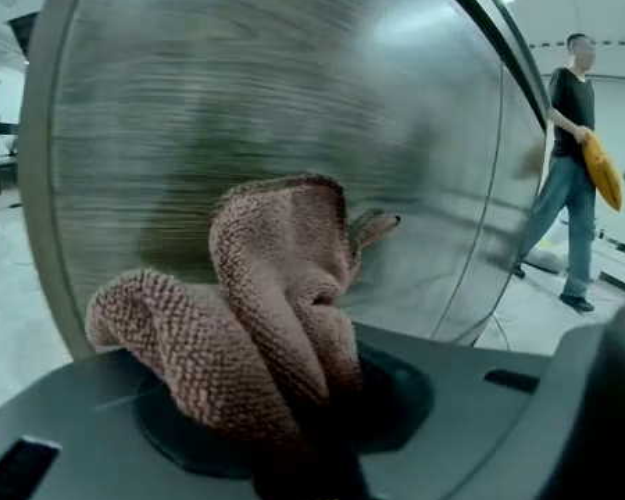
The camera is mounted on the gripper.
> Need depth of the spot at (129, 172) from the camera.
I'd say 62 mm.
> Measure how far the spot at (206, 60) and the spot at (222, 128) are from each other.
30 mm
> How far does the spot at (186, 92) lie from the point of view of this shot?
Somewhere near 58 mm.
